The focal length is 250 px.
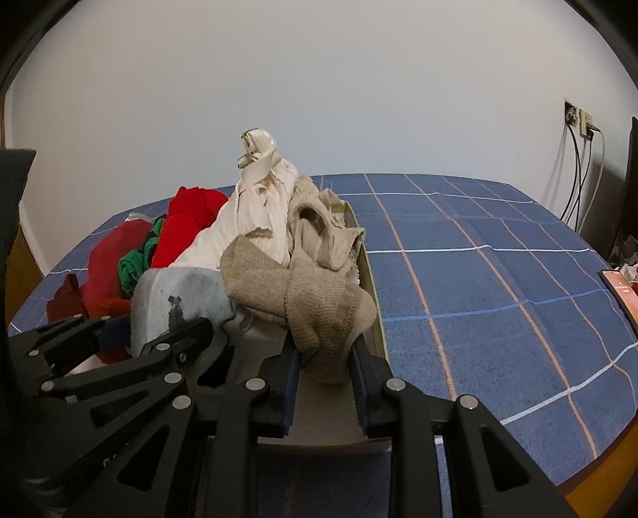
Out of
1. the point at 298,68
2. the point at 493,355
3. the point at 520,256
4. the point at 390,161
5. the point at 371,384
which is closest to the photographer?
the point at 371,384

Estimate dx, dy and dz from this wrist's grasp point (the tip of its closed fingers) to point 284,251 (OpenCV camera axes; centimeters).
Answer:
(-2.6, -5.1, 3.0)

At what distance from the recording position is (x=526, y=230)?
0.870 ft

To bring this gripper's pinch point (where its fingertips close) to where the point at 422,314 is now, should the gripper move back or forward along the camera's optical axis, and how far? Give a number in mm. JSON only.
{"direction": "forward", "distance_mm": 43}

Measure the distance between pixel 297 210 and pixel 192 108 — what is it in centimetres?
48.9

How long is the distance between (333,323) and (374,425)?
0.158ft

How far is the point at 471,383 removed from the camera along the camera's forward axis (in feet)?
0.387

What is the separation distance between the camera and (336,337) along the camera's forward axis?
0.336 ft

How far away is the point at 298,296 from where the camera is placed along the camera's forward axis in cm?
10.8

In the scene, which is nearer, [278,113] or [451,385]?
[451,385]

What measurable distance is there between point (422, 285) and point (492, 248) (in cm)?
12.5

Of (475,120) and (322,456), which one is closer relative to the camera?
(322,456)

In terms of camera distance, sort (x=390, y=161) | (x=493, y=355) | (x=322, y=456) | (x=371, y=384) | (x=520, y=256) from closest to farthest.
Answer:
(x=371, y=384) < (x=322, y=456) < (x=493, y=355) < (x=520, y=256) < (x=390, y=161)

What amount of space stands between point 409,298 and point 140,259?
0.259m

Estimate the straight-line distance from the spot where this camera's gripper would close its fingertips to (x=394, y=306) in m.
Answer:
0.077

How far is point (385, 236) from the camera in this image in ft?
0.892

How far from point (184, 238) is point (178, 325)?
105 mm

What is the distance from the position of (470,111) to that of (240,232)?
0.565 metres

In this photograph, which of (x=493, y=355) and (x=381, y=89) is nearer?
(x=493, y=355)

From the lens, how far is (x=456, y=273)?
8.11 inches

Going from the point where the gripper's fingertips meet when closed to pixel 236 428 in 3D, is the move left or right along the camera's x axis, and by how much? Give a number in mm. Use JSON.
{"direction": "left", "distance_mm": 24}

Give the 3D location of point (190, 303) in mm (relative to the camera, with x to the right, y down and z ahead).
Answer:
(-72, 16, 120)

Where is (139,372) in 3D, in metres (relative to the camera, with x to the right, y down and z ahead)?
(-0.086, 0.046, 0.084)

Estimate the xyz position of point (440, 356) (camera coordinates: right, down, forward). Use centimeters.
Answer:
(7.7, 5.3, 14.0)

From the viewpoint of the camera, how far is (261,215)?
0.157 meters

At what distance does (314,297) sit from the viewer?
10.8cm

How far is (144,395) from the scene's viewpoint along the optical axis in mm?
60
